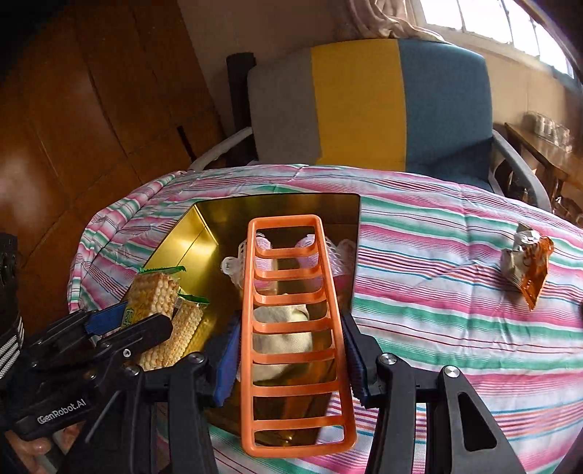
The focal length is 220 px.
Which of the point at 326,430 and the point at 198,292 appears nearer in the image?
the point at 326,430

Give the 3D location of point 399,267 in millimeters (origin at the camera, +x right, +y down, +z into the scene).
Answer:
(127, 13, 239)

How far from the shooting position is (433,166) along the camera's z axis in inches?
27.49

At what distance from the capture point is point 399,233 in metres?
0.27

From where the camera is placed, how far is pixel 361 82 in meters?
0.64

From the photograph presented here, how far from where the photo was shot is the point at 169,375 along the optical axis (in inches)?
2.64

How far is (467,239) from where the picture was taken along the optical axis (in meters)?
0.24

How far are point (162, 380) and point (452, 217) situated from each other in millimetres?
368

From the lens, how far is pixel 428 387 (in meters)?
0.06

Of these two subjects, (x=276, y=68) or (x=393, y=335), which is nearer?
(x=393, y=335)

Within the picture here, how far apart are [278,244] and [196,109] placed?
1.42 m

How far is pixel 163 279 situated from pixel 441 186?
0.42m

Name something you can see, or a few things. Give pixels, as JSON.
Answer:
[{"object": "orange rack", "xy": [295, 314]}]

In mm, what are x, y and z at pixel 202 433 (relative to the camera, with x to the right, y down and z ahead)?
(-25, 50, 45)

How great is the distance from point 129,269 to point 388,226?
0.47 metres

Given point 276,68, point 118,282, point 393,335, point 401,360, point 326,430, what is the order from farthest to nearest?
1. point 276,68
2. point 118,282
3. point 393,335
4. point 326,430
5. point 401,360

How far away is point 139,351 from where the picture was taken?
0.342ft

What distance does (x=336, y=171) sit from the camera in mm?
415
